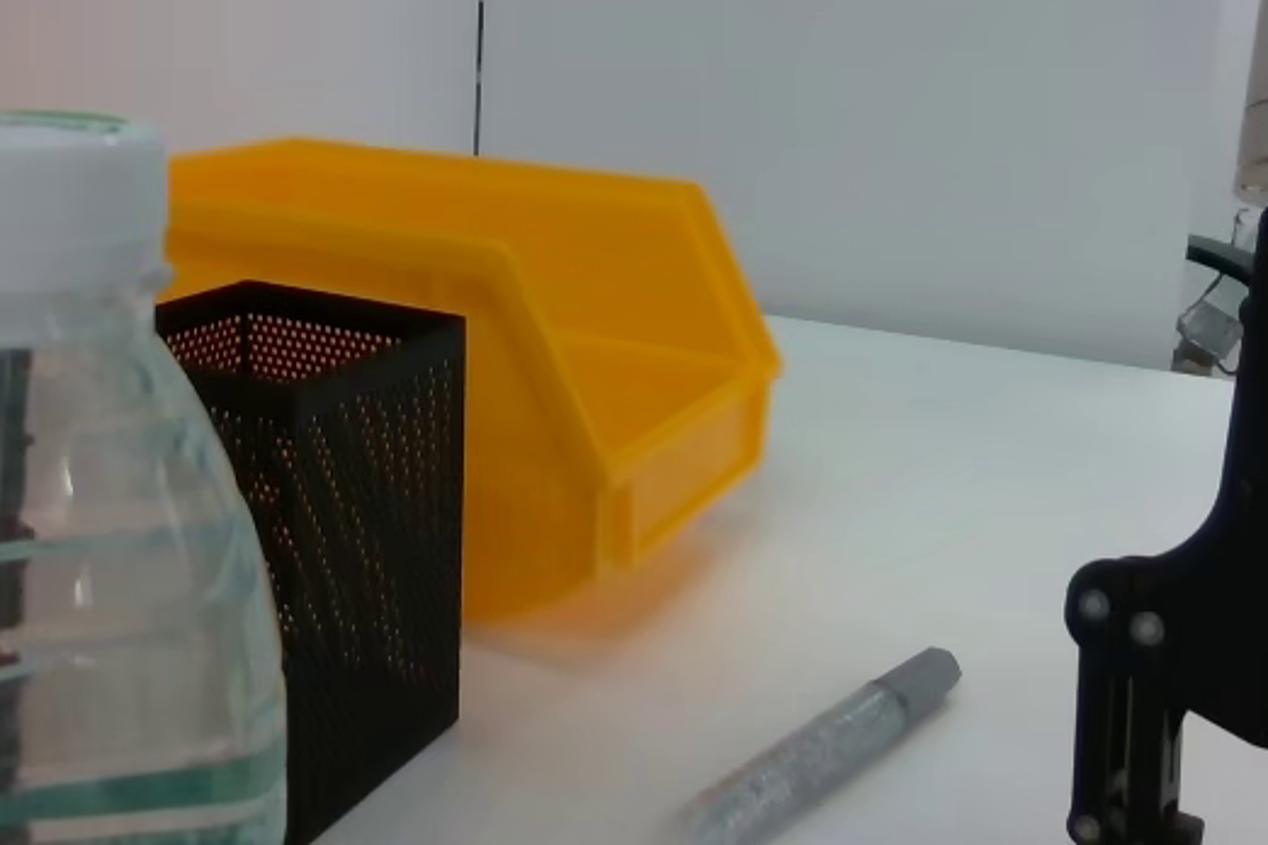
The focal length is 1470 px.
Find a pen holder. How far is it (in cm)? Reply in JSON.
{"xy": [338, 532], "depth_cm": 32.8}
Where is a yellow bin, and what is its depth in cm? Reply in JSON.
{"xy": [547, 384], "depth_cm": 40.1}
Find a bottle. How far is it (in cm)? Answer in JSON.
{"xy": [40, 532], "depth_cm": 16.7}
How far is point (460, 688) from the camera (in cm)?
40.8
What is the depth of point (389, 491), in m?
0.343
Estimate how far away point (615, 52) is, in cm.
85.5
